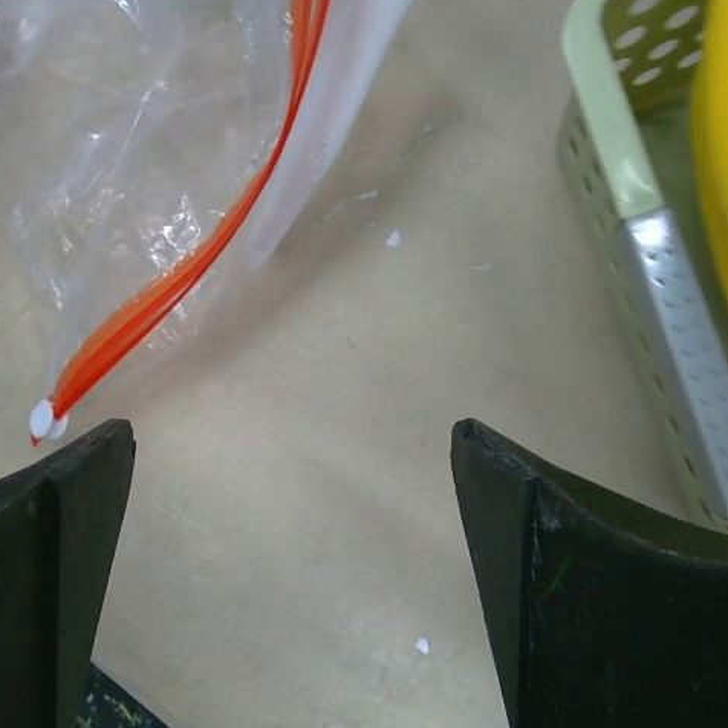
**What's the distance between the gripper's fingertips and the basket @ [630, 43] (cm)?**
about 15.7 centimeters

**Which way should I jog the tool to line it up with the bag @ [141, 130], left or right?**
left

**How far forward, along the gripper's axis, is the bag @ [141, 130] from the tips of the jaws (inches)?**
about 7.0 inches

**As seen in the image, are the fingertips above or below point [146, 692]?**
above

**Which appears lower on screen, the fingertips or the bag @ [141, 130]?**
the fingertips

